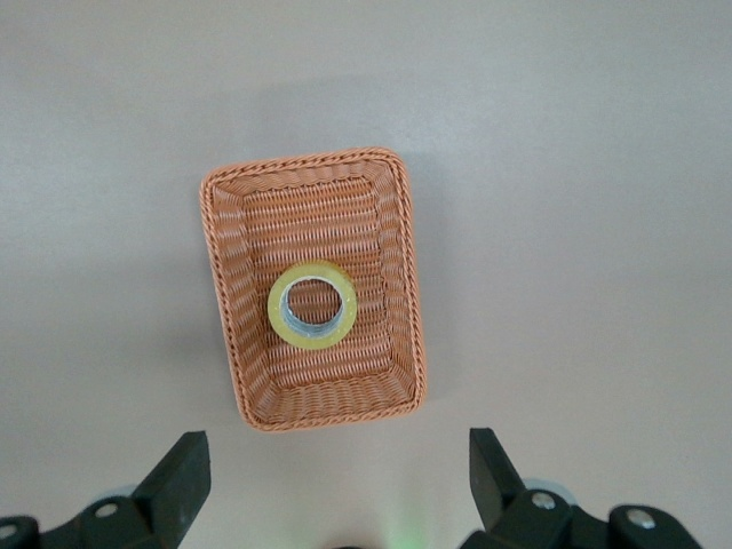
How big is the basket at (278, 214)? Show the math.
Real size ≈ 33.6 cm
Edges: (299, 157), (334, 423)
Apparent size = √((334 - 299)² + (423 - 157)²) = 268 px
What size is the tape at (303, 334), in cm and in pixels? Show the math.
Real size ≈ 11.0 cm
Edges: (268, 305), (356, 305)
Apparent size = 356 - 268 = 88 px
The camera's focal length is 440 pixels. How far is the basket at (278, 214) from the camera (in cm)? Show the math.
Distance from the camera = focal length · real size / apparent size = 440 · 33.6 / 268 = 55.2 cm
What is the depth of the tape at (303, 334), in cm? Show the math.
Distance from the camera = focal length · real size / apparent size = 440 · 11.0 / 88 = 55.0 cm
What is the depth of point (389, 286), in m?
0.582
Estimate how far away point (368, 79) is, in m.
0.544
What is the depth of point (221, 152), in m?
0.554
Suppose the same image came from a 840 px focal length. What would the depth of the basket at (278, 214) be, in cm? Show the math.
Distance from the camera = focal length · real size / apparent size = 840 · 33.6 / 268 = 105.3 cm
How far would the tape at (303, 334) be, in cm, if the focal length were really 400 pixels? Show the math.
Distance from the camera = focal length · real size / apparent size = 400 · 11.0 / 88 = 50.0 cm
